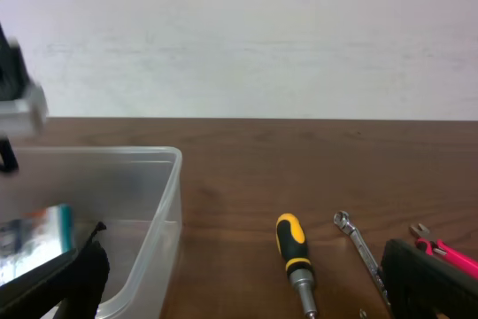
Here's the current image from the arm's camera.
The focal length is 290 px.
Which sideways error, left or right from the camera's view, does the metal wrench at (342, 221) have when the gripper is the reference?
right
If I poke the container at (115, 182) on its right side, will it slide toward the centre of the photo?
no
